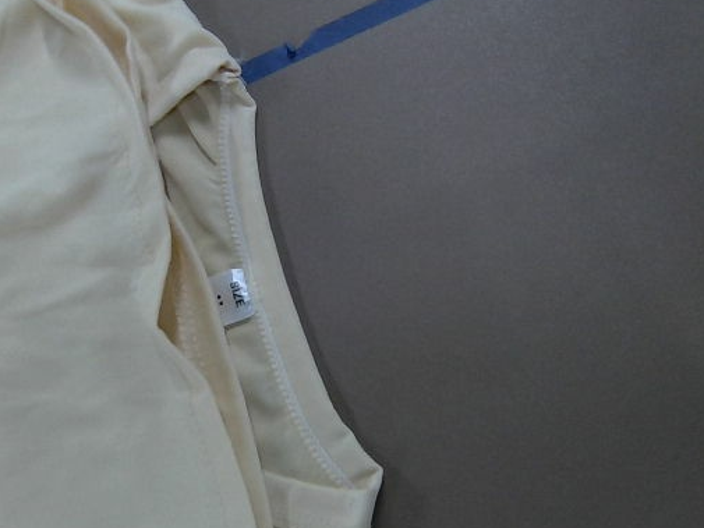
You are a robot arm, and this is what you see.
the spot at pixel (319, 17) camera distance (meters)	0.270
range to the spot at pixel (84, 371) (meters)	0.253
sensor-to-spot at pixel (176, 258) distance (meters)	0.249
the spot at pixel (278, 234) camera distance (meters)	0.255
